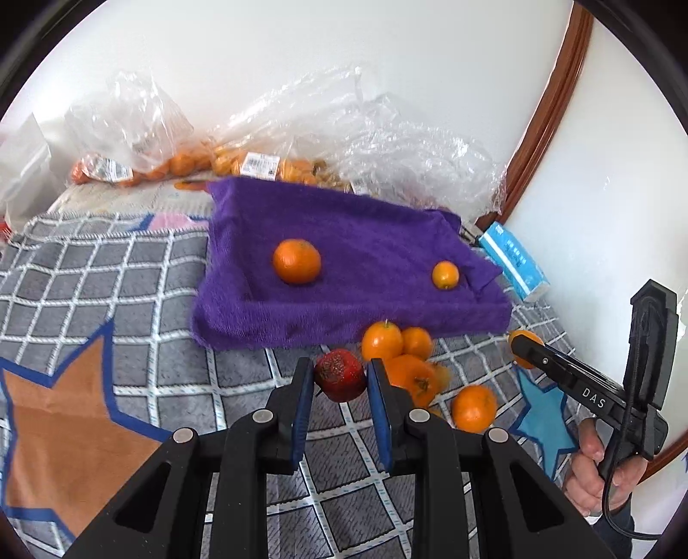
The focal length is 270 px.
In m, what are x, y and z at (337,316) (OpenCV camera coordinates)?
(-0.002, 0.012, 0.179)

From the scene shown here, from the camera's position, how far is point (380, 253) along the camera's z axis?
314 mm

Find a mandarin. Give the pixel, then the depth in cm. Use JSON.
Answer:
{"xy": [297, 261], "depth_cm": 20.9}

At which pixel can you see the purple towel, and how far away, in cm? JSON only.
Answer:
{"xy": [366, 240], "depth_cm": 32.4}

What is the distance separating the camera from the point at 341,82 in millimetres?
291

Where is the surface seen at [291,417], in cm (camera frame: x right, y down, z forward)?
(-1.5, 3.7, 7.6)

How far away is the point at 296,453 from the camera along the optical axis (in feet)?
0.217

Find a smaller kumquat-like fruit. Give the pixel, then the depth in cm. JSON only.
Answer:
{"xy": [445, 275], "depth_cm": 29.6}

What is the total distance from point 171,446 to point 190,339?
0.109 m

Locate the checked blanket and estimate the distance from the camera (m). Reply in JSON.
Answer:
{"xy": [128, 293], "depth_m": 0.159}

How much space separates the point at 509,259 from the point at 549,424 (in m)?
0.307

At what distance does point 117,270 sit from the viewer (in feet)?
0.547

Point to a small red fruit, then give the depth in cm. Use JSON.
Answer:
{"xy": [339, 375], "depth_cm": 10.7}

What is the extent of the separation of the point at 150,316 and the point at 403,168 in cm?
39.5

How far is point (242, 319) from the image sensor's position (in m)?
0.151

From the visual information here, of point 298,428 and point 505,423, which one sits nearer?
point 298,428

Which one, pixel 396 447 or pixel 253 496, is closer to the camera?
pixel 253 496

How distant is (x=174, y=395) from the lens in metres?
0.126

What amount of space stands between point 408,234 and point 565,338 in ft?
1.223

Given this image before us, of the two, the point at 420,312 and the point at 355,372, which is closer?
the point at 355,372

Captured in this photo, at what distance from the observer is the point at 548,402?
0.759 feet

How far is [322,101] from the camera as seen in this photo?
0.325m
